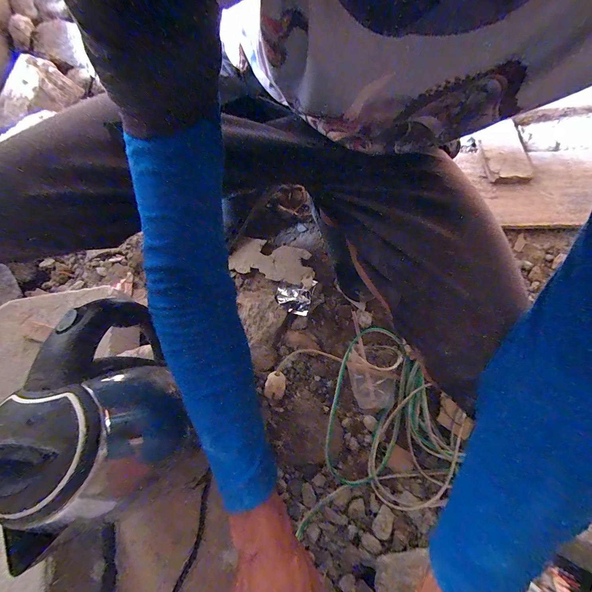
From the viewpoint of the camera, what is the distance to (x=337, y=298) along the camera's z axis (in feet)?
1.966

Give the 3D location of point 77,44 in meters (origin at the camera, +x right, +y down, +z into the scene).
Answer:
(-0.655, -0.753, 0.882)

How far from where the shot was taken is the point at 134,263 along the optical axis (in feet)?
2.102

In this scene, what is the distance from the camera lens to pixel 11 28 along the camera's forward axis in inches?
30.35

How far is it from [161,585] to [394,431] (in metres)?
0.392

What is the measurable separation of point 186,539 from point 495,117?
542 millimetres

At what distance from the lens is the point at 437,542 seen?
242mm

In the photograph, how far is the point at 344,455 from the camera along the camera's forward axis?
0.507 m

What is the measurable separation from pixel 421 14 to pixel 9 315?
0.647 metres

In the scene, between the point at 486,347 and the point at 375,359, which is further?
the point at 375,359

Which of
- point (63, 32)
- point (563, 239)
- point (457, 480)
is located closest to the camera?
point (457, 480)

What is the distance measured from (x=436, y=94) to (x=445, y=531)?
34.8 centimetres

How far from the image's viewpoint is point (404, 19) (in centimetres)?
13.6

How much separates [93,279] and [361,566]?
730 millimetres

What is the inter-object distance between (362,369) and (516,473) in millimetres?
321

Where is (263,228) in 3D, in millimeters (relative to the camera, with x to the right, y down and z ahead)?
(-72, -149, 647)

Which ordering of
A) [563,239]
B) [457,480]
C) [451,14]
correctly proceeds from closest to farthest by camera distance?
[451,14], [457,480], [563,239]

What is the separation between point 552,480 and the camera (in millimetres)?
203

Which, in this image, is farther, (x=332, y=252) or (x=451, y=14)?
(x=332, y=252)

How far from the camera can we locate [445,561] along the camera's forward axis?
23.0cm

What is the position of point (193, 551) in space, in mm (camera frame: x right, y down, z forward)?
(-127, 317, 365)

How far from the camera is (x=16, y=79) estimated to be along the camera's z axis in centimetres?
68.0

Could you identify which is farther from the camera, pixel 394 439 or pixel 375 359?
pixel 375 359
